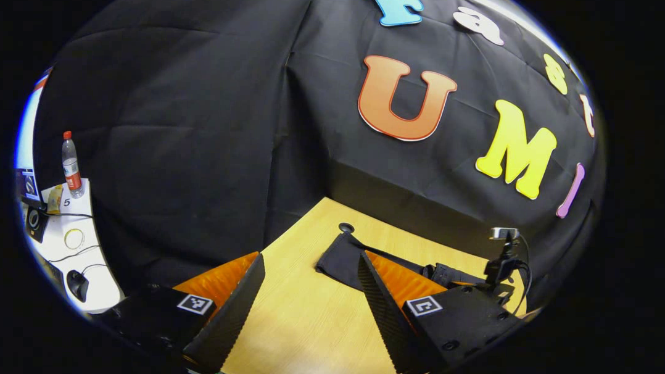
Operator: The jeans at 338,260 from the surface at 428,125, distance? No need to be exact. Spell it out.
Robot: five hundred thirteen millimetres
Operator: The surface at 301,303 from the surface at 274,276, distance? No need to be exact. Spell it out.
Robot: eighty-eight millimetres
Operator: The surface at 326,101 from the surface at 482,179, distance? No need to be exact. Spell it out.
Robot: six hundred three millimetres
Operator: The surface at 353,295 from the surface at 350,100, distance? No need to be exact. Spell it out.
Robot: six hundred thirty-four millimetres
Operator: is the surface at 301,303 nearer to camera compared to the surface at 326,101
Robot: yes
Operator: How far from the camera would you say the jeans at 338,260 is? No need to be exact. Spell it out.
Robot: four hundred fifty-seven millimetres
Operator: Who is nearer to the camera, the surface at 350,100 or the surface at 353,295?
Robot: the surface at 353,295
